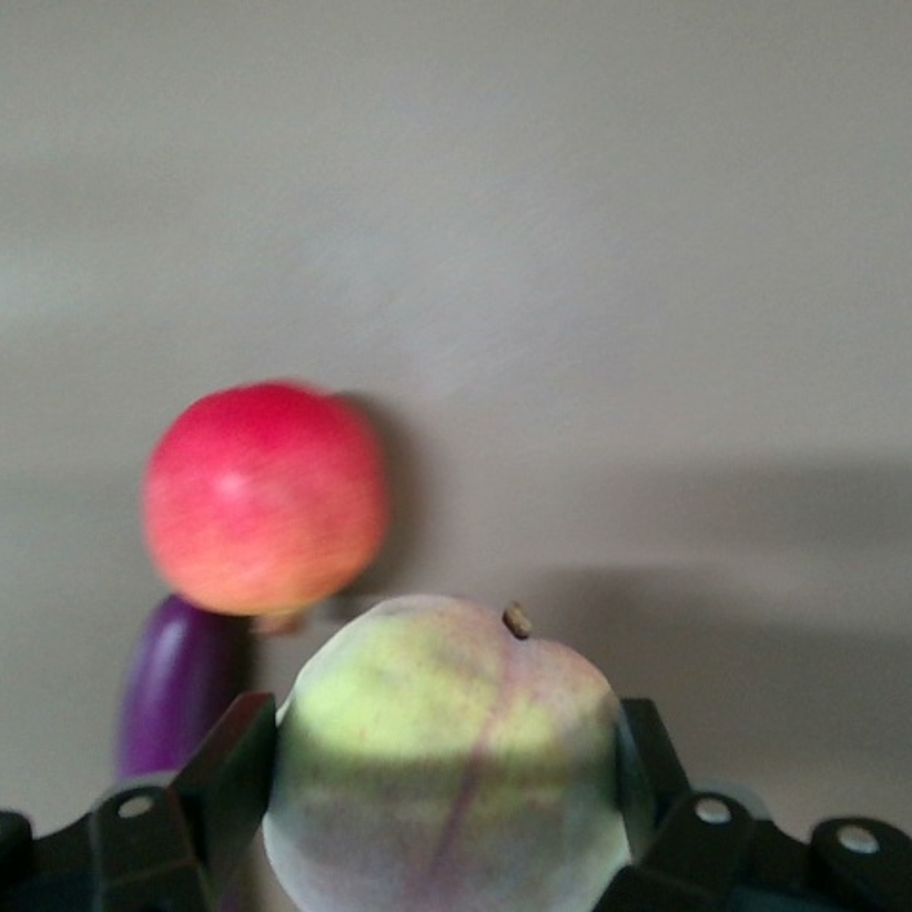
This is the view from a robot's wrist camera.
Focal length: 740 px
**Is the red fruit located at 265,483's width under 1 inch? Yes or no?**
no

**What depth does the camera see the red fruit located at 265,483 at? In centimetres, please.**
21.4

